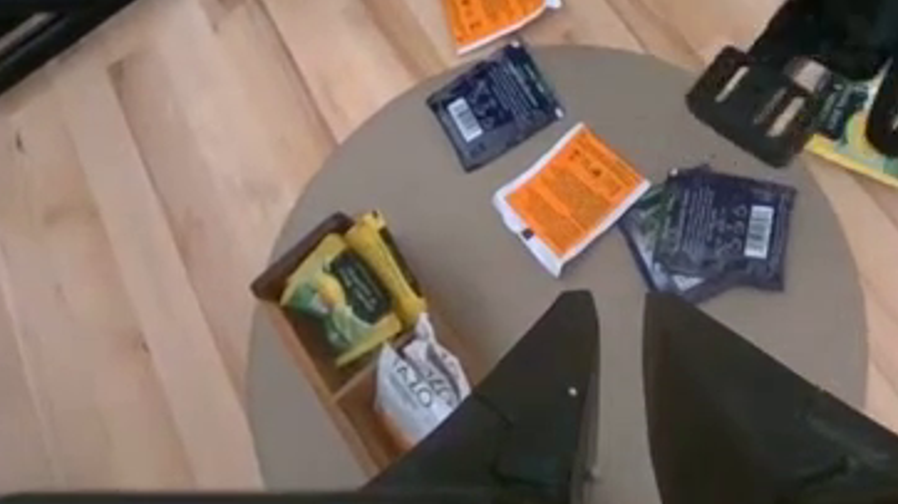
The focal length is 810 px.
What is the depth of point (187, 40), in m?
0.625
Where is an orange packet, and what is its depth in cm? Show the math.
Location: (564, 199)
Edge pixels: (521, 239), (613, 152)
Span in the image = √((613 - 521)² + (239 - 152)²) = 127 px
True span ≈ 7.9 cm
Depth = focal length × true span / span in the image = 810 × 7.9 / 127 = 50.4 cm
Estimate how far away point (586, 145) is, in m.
0.510
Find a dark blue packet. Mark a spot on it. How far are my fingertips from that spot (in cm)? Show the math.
Where the fingertips would meet: at (626, 325), depth ≈ 10.9 cm
Dark blue packet: at (497, 105), depth ≈ 53.3 cm
Forward = object depth - fingertip depth = 53.3 - 10.9 = 42.4 cm
Right of the fingertips ≈ -4.4 cm
Down from the fingertips ≈ -7.4 cm
Distance = √(forward² + right² + down²) = √(42.4² + (-4.4)² + (-7.4)²) = 43.3 cm
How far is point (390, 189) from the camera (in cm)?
53.8
